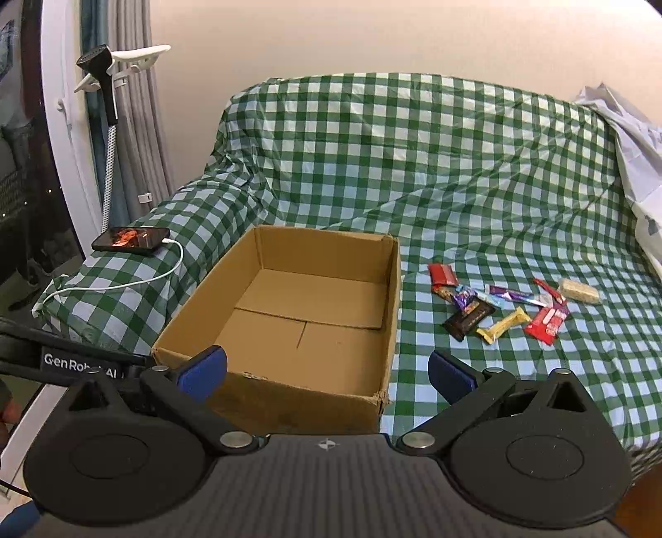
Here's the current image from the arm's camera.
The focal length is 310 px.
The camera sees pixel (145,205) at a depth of 0.863 metres.
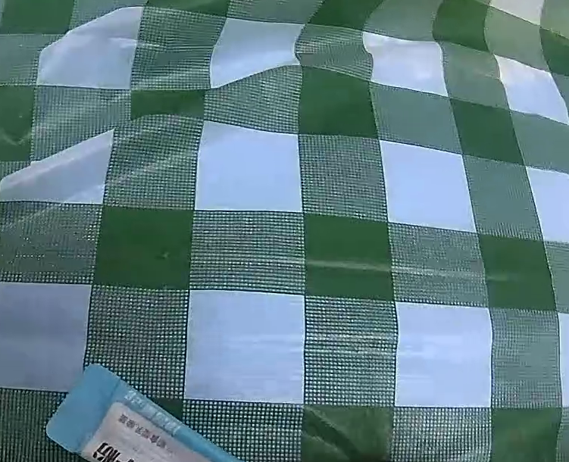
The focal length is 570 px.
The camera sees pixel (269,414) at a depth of 0.141 metres.
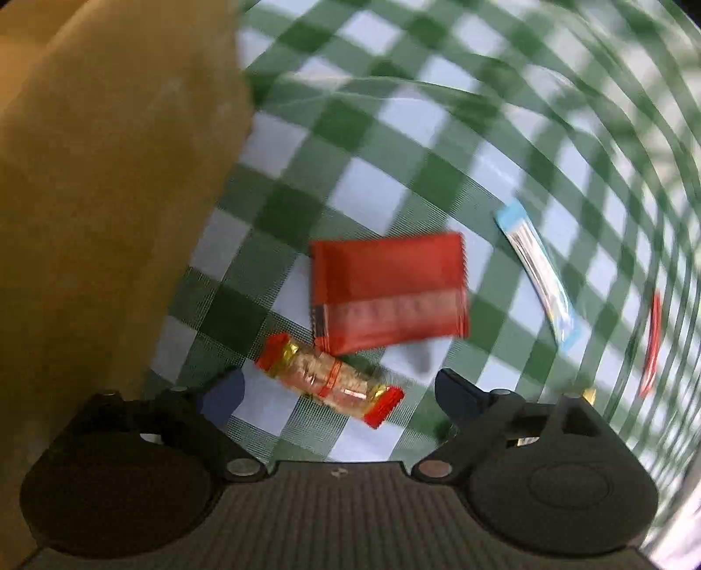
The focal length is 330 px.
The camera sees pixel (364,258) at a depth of 0.149 metres.
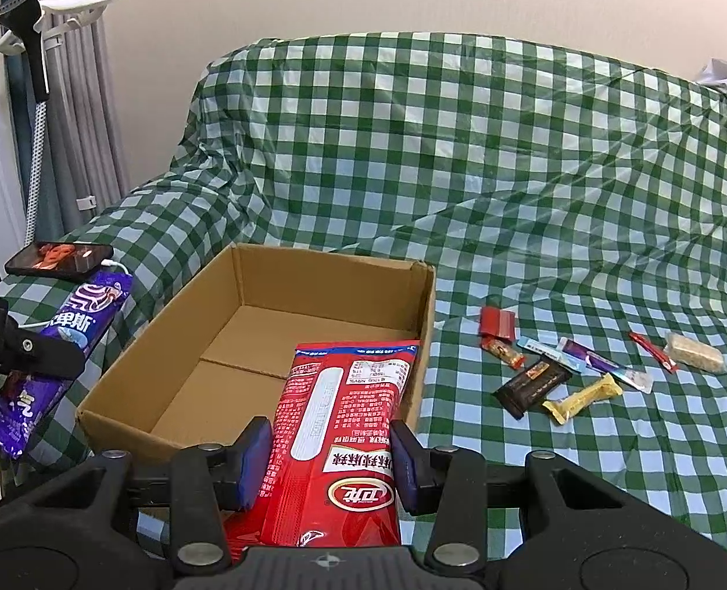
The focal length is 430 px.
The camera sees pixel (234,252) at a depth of 0.572 metres.
